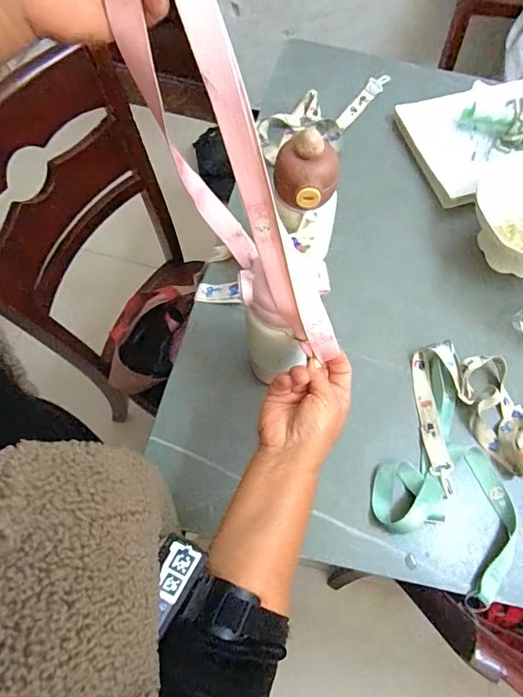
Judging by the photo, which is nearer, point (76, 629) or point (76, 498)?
point (76, 629)

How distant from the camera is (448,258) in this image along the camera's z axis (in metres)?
0.67

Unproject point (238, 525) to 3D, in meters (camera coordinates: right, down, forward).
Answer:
(-0.017, 0.150, 0.360)

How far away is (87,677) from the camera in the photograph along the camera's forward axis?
0.629 feet

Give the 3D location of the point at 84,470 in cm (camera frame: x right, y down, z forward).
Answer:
(-9.1, 6.5, 23.4)

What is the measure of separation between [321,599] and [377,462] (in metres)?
0.84

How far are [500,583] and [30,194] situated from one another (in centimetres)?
85.5

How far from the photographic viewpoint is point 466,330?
61.0 centimetres

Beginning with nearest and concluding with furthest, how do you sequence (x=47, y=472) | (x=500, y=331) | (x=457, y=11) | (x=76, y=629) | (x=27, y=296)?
(x=76, y=629)
(x=47, y=472)
(x=500, y=331)
(x=27, y=296)
(x=457, y=11)

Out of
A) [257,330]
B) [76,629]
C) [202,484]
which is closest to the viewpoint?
[76,629]

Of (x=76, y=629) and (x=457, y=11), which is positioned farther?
(x=457, y=11)

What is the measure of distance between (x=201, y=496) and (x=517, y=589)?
382 mm

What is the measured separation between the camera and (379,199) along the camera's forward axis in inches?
27.96

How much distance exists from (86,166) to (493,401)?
0.76 metres

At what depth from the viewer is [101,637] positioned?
204 millimetres

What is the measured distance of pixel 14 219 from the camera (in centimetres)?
71.7

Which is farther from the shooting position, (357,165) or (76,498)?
(357,165)

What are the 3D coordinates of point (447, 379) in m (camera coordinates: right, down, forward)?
(0.256, 0.045, 0.575)

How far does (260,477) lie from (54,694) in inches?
8.92

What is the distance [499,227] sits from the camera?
582 millimetres

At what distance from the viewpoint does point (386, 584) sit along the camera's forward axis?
1.12 m

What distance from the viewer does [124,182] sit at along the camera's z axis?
87.5cm

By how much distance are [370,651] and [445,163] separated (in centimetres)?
116.2
